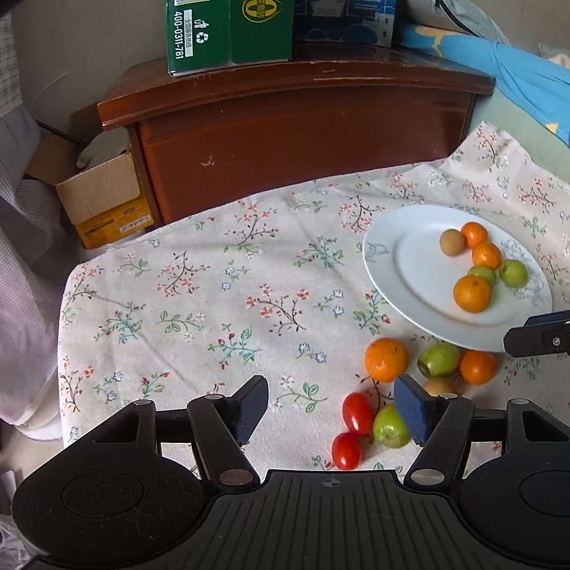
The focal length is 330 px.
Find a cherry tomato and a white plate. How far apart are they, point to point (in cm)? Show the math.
Cherry tomato: pixel (345, 446), depth ≈ 19.3 cm
White plate: pixel (406, 264), depth ≈ 31.1 cm
Offset in the image plane ≈ 14.3 cm
Depth offset = 31.1 − 19.3 = 11.8 cm
Straight-line distance = √(offset in the image plane² + depth offset²) = √(14.3² + 11.8²) = 18.5 cm
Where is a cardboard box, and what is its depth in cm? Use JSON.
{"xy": [208, 34], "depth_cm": 19.6}
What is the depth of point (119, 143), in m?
0.437
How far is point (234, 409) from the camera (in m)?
0.103
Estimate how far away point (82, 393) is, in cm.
20.2
